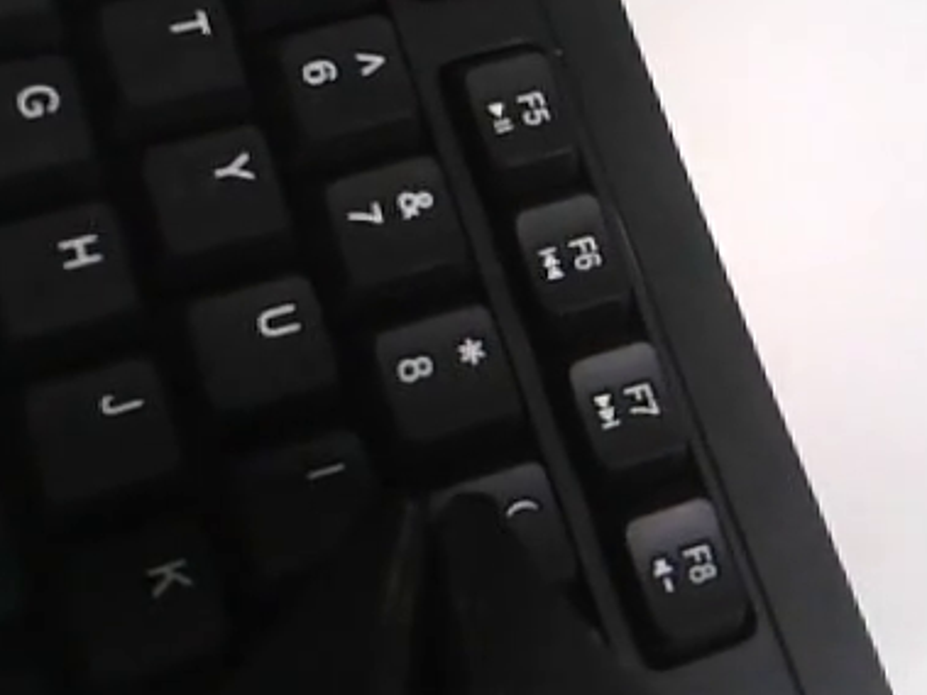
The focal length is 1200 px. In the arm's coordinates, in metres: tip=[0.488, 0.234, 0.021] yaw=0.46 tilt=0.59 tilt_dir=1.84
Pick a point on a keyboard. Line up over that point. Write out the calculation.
Keyboard: at (157, 172)
Going straight down, the gripper lands at: (416, 643)
Offset right in the image ≈ -0.029 m
Offset up in the image ≈ 0.051 m
Image right, in the arm's axes = (cos(yaw), sin(yaw)) = (cos(0.46), sin(0.46)) = (0.896, 0.444)
Image up, in the arm's axes = (-sin(yaw), cos(yaw)) = (-0.444, 0.896)
Move = offset right × image right + offset up × image up = -0.029 × (0.896, 0.444) + 0.051 × (-0.444, 0.896) = (-0.049, 0.033) m
New position = tip + move = (0.488, 0.234) + (-0.049, 0.033) = (0.439, 0.267) m
Distance to move = √((-0.049)² + 0.033²) = 0.059 m
Lined up before moving (within 0.02 m)? 0.059 ≥ 0.02, so no
